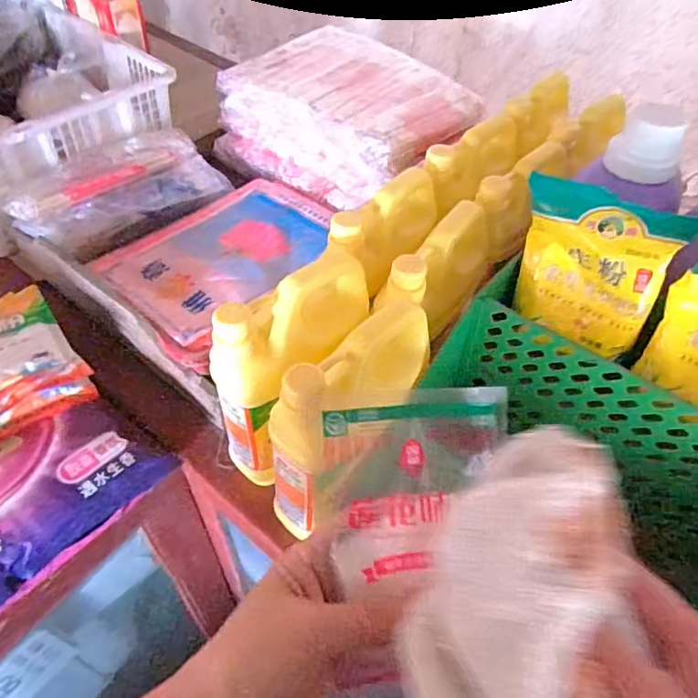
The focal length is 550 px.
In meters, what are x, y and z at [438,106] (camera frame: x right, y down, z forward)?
(0.119, -0.325, 0.740)

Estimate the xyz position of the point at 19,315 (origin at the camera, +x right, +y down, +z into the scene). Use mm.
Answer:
(-356, -36, 597)

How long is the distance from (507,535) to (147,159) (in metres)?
0.709

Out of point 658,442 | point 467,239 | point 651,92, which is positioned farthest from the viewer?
point 651,92

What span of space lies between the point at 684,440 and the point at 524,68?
109.7 centimetres

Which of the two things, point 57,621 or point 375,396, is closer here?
point 375,396

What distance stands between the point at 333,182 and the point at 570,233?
41.7 cm

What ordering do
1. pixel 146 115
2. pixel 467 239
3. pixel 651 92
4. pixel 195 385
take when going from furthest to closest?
pixel 651 92
pixel 146 115
pixel 195 385
pixel 467 239

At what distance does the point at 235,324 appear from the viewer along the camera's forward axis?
403mm

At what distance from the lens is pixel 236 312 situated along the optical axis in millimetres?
407

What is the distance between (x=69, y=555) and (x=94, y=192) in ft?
1.434

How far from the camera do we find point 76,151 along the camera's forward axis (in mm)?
726

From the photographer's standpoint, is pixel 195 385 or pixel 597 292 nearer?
pixel 597 292

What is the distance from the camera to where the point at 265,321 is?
435 mm

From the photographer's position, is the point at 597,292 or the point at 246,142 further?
the point at 246,142

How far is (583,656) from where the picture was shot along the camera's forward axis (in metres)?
0.177

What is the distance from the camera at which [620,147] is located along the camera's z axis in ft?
1.582

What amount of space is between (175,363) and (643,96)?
110.9 cm

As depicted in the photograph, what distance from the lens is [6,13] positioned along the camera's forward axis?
0.851 meters

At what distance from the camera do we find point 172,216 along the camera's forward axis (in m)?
0.764

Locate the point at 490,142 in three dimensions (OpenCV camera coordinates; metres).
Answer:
(0.156, -0.229, 0.610)

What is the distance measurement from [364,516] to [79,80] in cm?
83.4

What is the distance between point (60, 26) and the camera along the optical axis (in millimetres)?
872
